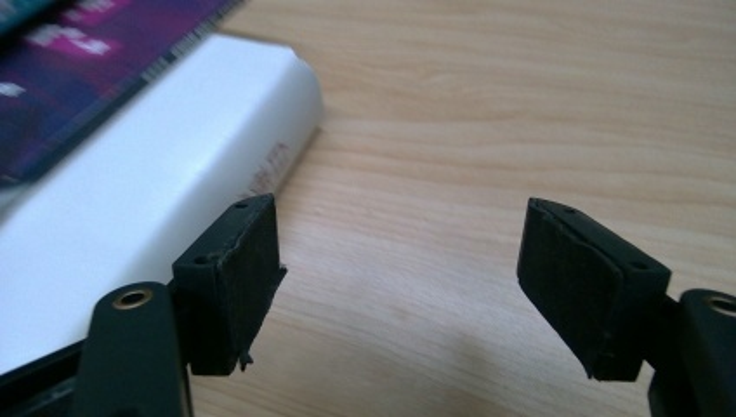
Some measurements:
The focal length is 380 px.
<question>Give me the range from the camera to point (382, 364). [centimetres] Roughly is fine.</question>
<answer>That's 12 cm.</answer>
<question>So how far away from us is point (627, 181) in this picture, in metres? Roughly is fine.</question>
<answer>About 0.16 m from the camera.</answer>
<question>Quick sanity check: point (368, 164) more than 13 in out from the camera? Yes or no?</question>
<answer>no</answer>
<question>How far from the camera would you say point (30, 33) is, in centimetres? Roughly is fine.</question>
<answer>Looks like 15 cm.</answer>
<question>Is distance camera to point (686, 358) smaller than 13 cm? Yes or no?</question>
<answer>yes</answer>
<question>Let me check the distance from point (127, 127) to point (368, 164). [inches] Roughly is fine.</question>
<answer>It comes to 4 in.</answer>
